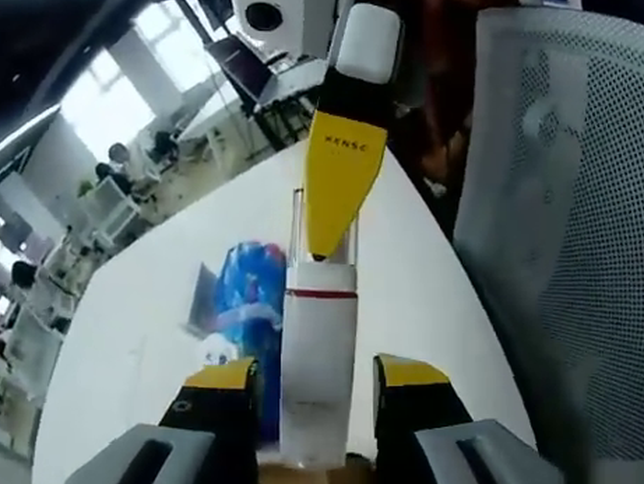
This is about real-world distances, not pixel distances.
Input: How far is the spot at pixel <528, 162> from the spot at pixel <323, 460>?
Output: Close to 244mm.
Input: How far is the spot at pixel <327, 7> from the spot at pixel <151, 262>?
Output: Close to 765mm.
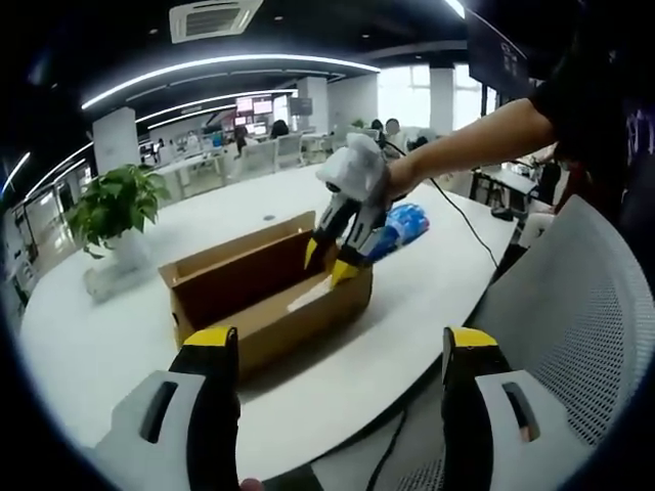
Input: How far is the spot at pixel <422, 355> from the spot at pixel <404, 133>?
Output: Close to 4107mm.
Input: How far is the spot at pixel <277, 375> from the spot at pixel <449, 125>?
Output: Close to 5407mm.
